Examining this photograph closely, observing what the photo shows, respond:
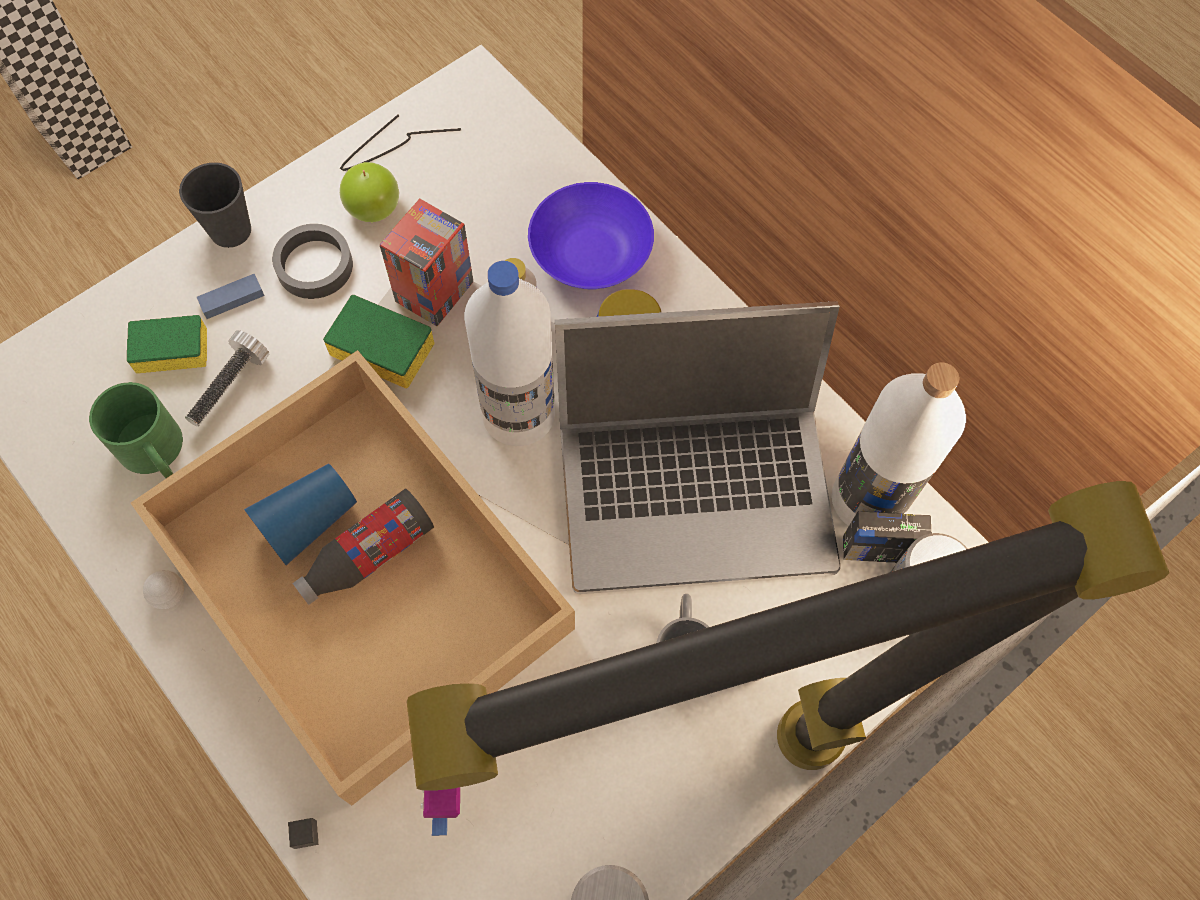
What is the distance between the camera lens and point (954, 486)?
5.765 ft

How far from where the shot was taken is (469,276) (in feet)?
4.844

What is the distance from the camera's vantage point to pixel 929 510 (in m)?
1.384

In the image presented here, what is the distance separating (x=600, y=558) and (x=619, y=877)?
36.0 centimetres

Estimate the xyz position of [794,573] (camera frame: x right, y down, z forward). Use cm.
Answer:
(21.9, 13.9, 133.7)

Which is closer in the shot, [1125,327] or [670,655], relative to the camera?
[670,655]

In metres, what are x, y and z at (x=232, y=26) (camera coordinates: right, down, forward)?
(-0.814, -0.938, 2.626)

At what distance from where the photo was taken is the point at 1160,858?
1947 millimetres

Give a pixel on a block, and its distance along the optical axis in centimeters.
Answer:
[230,296], 146.8 centimeters

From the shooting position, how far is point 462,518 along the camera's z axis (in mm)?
1367

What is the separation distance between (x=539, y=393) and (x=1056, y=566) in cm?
69.1

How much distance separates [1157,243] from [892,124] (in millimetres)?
341

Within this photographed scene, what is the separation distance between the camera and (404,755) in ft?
4.031

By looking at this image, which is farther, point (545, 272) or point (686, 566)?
point (545, 272)

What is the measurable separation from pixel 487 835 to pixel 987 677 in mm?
610

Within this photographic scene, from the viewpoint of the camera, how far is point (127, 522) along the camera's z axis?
4.476ft

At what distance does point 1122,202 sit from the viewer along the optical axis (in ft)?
3.796

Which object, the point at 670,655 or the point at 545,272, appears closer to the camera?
the point at 670,655
